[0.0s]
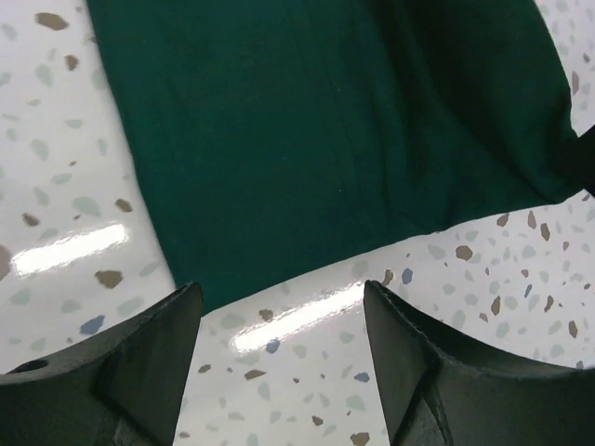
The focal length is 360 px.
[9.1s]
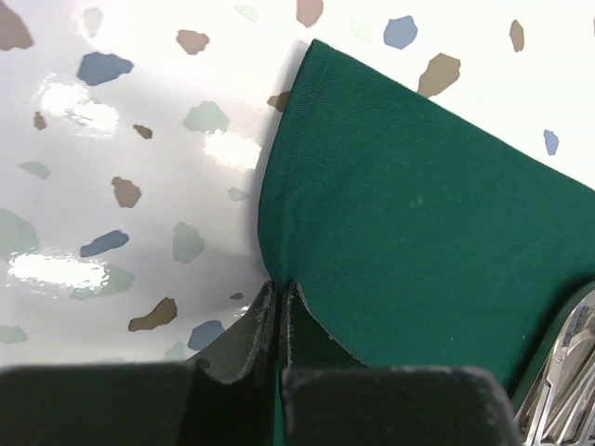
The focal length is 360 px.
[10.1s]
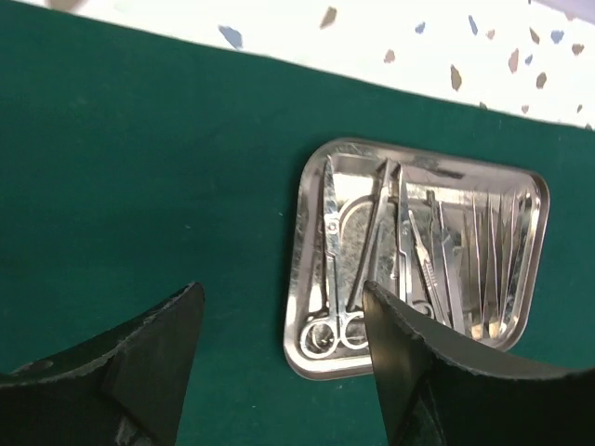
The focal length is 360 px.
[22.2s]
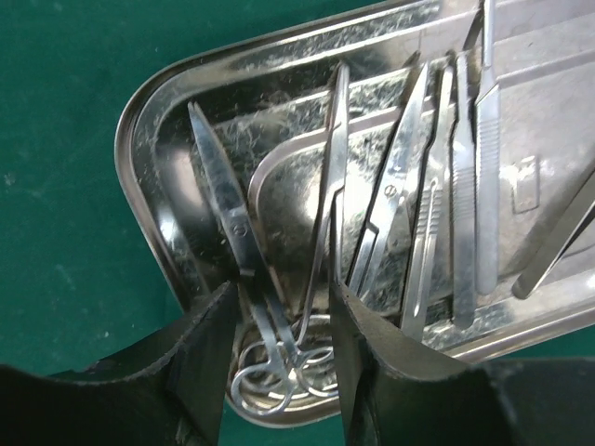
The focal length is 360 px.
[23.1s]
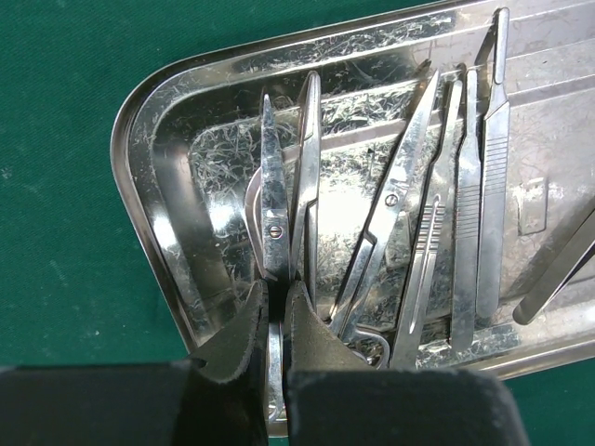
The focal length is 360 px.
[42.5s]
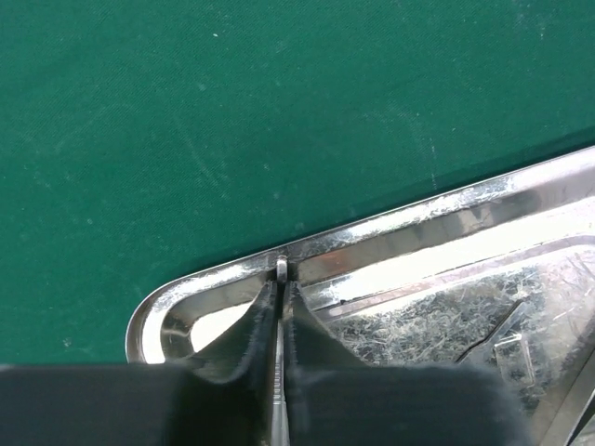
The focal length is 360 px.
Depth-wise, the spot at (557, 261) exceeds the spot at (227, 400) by 0.101 m.
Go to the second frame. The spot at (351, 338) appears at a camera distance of 0.169 m.
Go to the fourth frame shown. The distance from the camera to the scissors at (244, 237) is 0.142 m.
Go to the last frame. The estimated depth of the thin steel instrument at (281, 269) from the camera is 0.145 m.
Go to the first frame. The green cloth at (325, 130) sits 0.327 m from the camera.
